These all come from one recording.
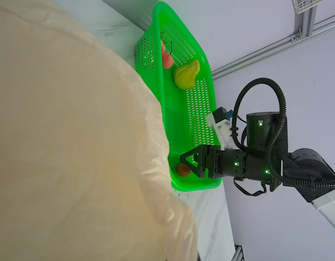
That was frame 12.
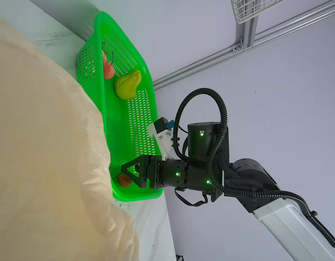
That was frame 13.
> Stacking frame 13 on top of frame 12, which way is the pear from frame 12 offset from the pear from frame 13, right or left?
right
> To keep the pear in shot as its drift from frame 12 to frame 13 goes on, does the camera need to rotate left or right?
left
